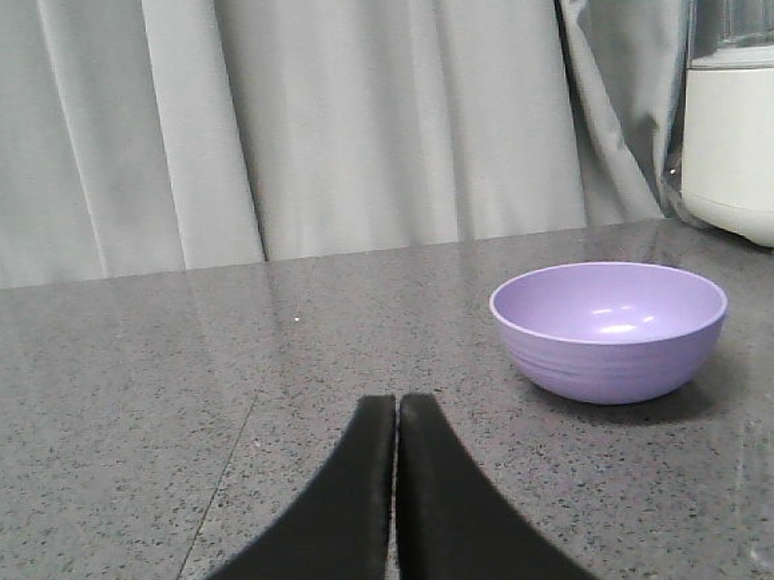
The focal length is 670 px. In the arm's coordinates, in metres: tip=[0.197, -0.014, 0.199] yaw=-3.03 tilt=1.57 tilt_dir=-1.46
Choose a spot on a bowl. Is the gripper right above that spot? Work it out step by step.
Bowl: at (582, 356)
Going straight down, the gripper lands: below the image
Offset right in the image: about 0.094 m
Offset up in the image: about 0.216 m
Image right, in the arm's axes = (cos(yaw), sin(yaw)) = (cos(-3.03), sin(-3.03)) = (-0.994, -0.111)
Image up, in the arm's axes = (-sin(yaw), cos(yaw)) = (0.111, -0.994)
Move = offset right * image right + offset up * image up = 0.094 * (-0.994, -0.111) + 0.216 * (0.111, -0.994) = (-0.069, -0.225) m
Target = tip + move = (0.197, -0.014) + (-0.069, -0.225) = (0.128, -0.239) m
Distance to move = sqrt((-0.069)^2 + (-0.225)^2) = 0.235 m
Lined up (within 0.02 m)? 0.235 >= 0.02, so no
